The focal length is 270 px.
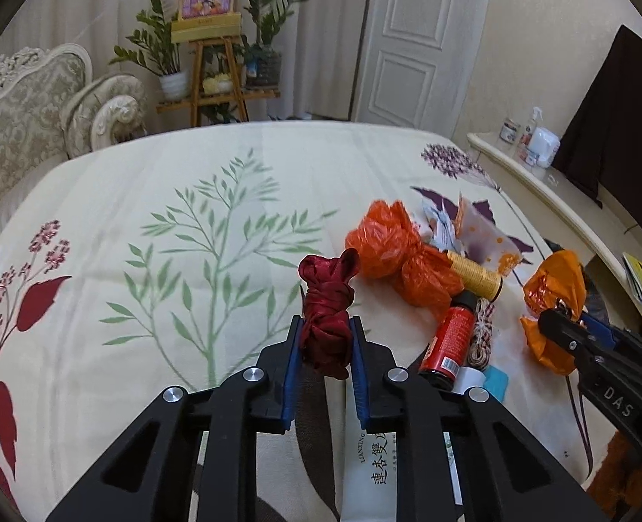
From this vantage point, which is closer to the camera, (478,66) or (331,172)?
(331,172)

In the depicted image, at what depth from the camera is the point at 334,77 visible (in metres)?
1.727

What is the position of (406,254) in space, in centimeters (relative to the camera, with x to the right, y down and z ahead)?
(5.3, -0.4, 15.9)

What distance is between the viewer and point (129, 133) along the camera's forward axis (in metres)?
0.696

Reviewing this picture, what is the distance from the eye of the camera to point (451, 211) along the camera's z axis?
0.830 feet

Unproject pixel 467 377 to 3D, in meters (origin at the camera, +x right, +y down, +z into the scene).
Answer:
(0.085, 0.068, 0.127)

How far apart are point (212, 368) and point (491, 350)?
0.602 feet

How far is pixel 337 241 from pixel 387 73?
6.462 feet

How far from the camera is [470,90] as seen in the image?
1148 mm

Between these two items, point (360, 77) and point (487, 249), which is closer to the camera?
point (487, 249)

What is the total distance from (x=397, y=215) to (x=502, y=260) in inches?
3.78

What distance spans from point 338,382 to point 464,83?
1719 millimetres

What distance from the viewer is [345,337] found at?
106mm

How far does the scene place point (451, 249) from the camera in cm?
19.7

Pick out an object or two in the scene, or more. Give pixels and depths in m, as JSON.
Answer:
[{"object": "knotted red cloth", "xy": [328, 315], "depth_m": 0.114}, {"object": "bed", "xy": [155, 188], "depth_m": 0.237}]

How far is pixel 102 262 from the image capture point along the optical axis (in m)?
0.168

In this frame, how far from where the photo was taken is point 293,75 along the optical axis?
5.118ft

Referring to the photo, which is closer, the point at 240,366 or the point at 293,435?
the point at 293,435
